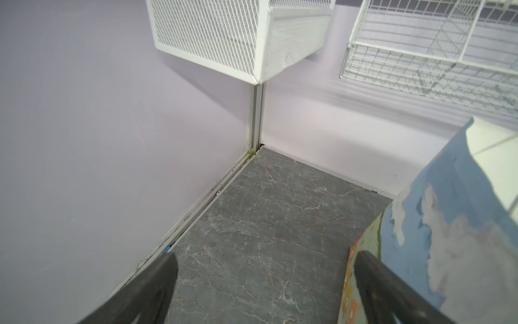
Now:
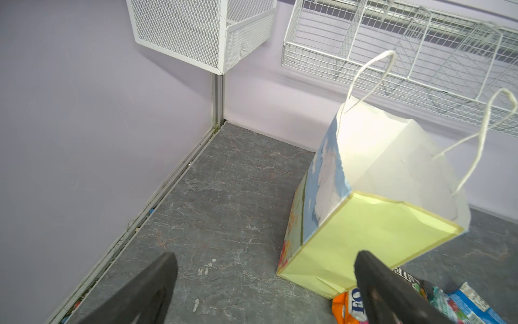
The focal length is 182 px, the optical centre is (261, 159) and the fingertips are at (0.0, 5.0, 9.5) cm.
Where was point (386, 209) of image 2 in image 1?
out of view
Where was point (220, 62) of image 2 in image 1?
[256, 65]
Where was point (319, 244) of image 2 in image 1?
out of view
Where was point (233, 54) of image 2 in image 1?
[276, 56]
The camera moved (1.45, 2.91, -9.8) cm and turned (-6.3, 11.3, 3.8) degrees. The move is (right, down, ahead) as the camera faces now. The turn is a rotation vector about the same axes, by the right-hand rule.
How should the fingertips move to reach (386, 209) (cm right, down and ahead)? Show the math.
In image 1: out of view, so can't triangulate
Estimated depth ≈ 17.4 cm
Right of the camera ≈ 12.0 cm
Down from the camera ≈ 4.4 cm
Offset = (right, down, depth) − fingertips = (12.0, 4.4, 17.4) − (0.0, 5.0, 9.5) = (12.0, -0.6, 7.9) cm
Would the fingertips close on that exact spot? no
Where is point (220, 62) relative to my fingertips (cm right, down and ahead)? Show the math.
In image 1: (256, 65)
Lens distortion: small, but non-square pixels can throw off triangulation
Estimated depth ≈ 24.9 cm
Right of the camera ≈ -5.6 cm
Down from the camera ≈ -12.5 cm
Offset = (right, down, depth) − fingertips = (-5.6, -12.5, 24.9) − (0.0, 5.0, 9.5) = (-5.6, -17.5, 15.4) cm
Would the fingertips close on that exact spot? no
